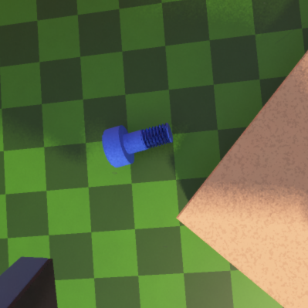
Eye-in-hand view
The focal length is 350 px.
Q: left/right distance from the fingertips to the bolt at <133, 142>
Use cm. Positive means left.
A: 4.5
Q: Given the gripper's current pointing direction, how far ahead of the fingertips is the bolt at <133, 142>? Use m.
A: 0.088
